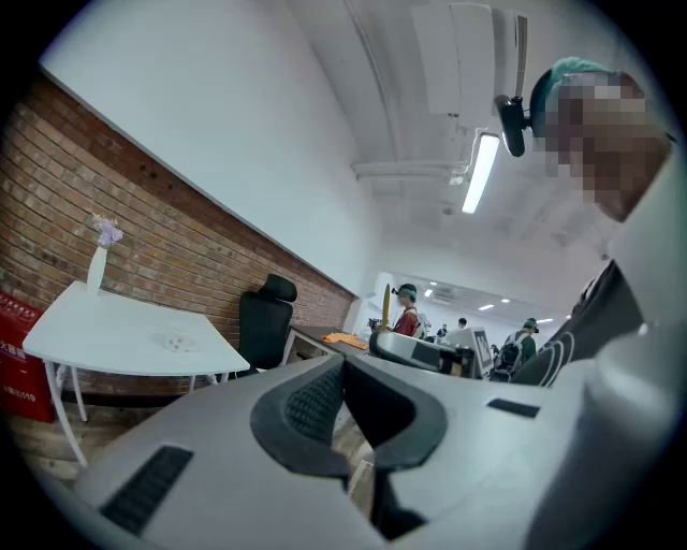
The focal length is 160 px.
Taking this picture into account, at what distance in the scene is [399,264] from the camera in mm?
3242

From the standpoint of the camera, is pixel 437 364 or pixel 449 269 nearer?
pixel 437 364

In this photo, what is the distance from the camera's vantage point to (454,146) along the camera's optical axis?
1.434m

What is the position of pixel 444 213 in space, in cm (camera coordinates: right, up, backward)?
(163.2, 100.7, -230.4)

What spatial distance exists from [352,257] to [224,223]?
1.821 meters

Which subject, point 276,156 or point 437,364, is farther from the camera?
point 276,156

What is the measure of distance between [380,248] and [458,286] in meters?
1.765

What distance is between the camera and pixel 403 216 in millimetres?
3138

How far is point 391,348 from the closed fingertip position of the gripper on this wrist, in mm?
65

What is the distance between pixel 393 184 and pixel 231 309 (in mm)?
2728

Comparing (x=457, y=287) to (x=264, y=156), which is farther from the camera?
(x=457, y=287)

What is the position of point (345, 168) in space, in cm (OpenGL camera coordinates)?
(0.8, 130.0, -176.4)

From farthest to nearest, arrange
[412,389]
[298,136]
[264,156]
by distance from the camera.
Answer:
[298,136] > [264,156] > [412,389]

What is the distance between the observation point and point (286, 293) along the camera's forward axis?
1302mm

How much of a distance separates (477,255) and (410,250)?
4.422 feet

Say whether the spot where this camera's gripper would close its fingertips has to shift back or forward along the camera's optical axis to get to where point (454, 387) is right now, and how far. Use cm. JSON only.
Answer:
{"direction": "back", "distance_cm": 5.3}

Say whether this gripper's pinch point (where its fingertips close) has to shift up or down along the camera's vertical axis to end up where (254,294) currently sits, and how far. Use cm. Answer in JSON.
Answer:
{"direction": "down", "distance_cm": 9.9}

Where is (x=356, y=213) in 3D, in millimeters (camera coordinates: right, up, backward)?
(182, 908, -2288)

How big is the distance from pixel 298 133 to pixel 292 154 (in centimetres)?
20.7

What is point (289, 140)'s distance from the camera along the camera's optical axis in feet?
3.283

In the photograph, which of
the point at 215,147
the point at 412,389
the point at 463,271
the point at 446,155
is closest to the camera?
the point at 412,389

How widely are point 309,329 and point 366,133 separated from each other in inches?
102.39

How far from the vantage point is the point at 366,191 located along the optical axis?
242.7 centimetres

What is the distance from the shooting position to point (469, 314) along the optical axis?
359.8 cm

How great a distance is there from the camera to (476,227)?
273.9 cm

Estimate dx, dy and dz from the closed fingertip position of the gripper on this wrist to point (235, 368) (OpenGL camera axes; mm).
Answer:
(-456, -334, -431)

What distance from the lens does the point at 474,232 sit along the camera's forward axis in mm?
2733
